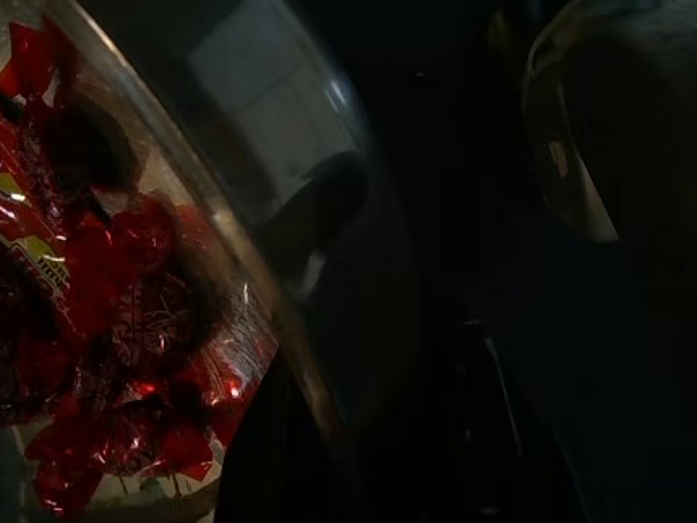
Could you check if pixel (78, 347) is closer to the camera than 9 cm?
No
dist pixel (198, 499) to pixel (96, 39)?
Roughly 15.1 cm
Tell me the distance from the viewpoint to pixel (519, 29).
Roughly 59.2 cm
